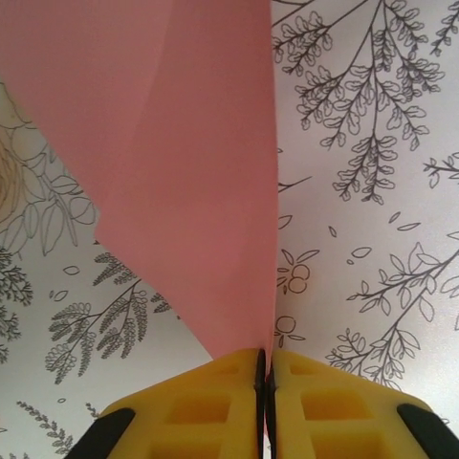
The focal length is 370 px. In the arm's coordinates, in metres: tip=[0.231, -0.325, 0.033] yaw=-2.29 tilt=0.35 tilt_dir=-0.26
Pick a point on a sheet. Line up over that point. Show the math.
Sheet: at (418, 272)
Going straight down, the gripper lands at: (274, 339)
Gap right in the image ≈ 0.039 m
Gap up in the image ≈ 0.021 m
Image right, in the arm's axes = (cos(yaw), sin(yaw)) = (cos(-2.29), sin(-2.29)) = (-0.659, -0.752)
Image up, in the arm's axes = (-sin(yaw), cos(yaw)) = (0.752, -0.659)
Move = gap right × image right + gap up × image up = 0.039 × (-0.659, -0.752) + 0.021 × (0.752, -0.659) = (-0.010, -0.043) m
Target = tip + move = (0.231, -0.325) + (-0.010, -0.043) = (0.221, -0.368) m
Length of the move = √((-0.010)² + (-0.043)²) = 0.044 m
Already lined up (within 0.02 m)? 0.044 ≥ 0.02, so no
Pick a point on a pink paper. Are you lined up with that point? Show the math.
Pink paper: at (150, 95)
Going straight down, the gripper lands at: (274, 339)
Gap right in the image ≈ -0.036 m
Gap up in the image ≈ 0.071 m
Image right, in the arm's axes = (cos(yaw), sin(yaw)) = (cos(-2.29), sin(-2.29)) = (-0.659, -0.752)
Image up, in the arm's axes = (-sin(yaw), cos(yaw)) = (0.752, -0.659)
Move = gap right × image right + gap up × image up = -0.036 × (-0.659, -0.752) + 0.071 × (0.752, -0.659) = (0.077, -0.020) m
Target = tip + move = (0.231, -0.325) + (0.077, -0.020) = (0.308, -0.345) m
Length of the move = √(0.077² + (-0.020)²) = 0.080 m
Lined up (within 0.02 m)? 0.080 ≥ 0.02, so no
